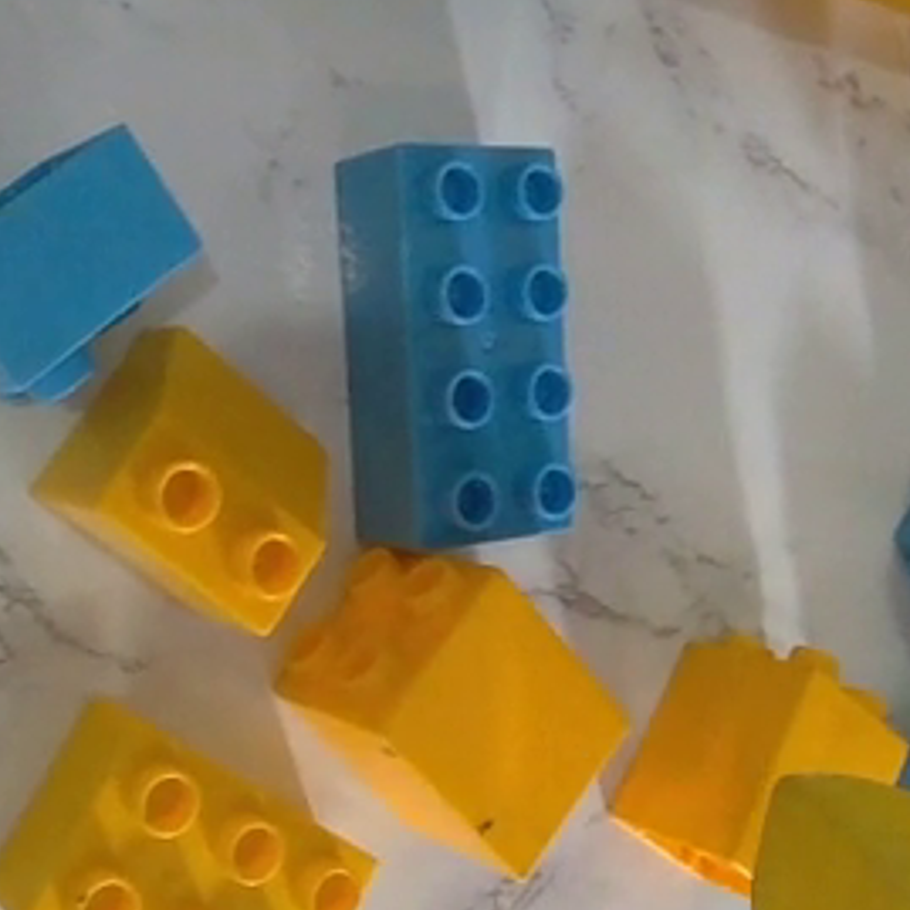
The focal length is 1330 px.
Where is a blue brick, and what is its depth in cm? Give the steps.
Location: (448, 228)
Opposite edges: (445, 147), (470, 542)
Apparent size = √((470 - 445)² + (542 - 147)²) = 396 px
Real size ≈ 6.1 cm
Depth = focal length × real size / apparent size = 1330 × 6.1 / 396 = 20.5 cm
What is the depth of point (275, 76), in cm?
21.4
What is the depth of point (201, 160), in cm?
20.7
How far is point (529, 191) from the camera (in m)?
0.21
